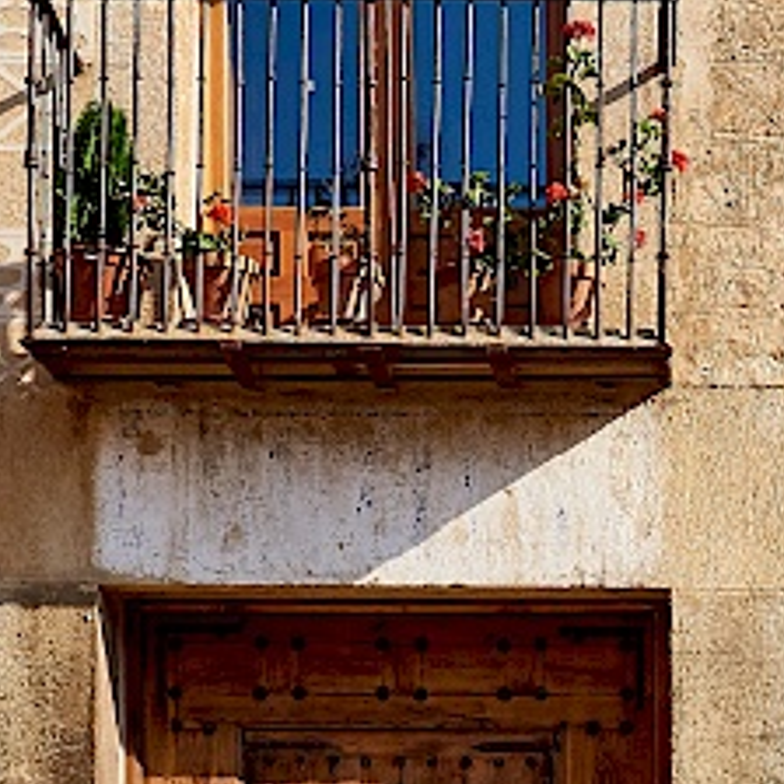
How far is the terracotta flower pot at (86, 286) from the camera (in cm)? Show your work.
Edge pixels: (87, 246), (87, 327)
Actual span ≈ 21.4 cm
Span in pixels = 327 − 246 = 81 px
Focal length ≈ 2180 px
Distance = focal length × actual span ÷ span in pixels = 2180 × 21.4 ÷ 81 = 576.0 cm
